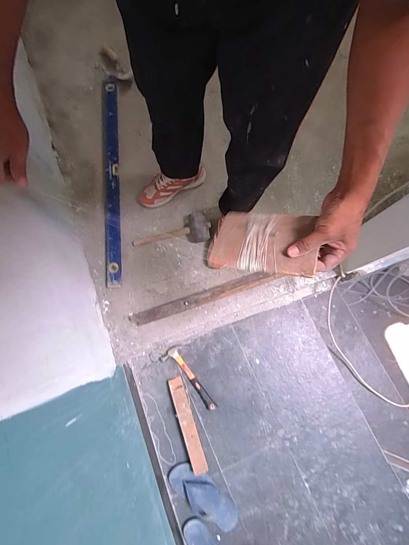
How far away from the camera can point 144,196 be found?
1.039 meters

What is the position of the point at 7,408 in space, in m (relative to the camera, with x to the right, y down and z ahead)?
(-0.318, 0.219, 0.429)

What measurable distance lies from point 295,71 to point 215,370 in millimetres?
980

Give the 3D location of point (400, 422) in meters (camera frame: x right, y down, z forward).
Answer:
(0.894, 0.681, 1.214)

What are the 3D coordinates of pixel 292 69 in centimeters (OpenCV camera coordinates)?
(15.0, -34.5, 45.4)

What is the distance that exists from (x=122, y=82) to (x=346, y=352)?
1.647 metres

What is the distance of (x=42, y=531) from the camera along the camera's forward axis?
16.15 inches

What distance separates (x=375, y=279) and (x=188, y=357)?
1196mm

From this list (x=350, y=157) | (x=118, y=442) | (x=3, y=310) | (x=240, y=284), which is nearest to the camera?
(x=350, y=157)

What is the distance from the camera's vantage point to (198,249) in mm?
1054

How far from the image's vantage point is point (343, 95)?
110.6 cm

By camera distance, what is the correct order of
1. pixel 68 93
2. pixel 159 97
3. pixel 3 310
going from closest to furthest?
pixel 3 310
pixel 159 97
pixel 68 93

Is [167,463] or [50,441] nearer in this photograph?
[50,441]

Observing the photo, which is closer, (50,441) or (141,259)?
(50,441)

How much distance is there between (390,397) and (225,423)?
0.803 meters

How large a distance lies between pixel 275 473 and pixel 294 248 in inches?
39.00

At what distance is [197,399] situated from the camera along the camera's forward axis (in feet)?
3.440

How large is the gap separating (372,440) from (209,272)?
2.969 ft

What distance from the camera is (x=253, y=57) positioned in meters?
0.461

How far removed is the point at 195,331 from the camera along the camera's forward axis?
1.113m

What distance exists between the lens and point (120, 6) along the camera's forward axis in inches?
20.30

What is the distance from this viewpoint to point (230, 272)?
40.80 inches

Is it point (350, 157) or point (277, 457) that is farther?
point (277, 457)
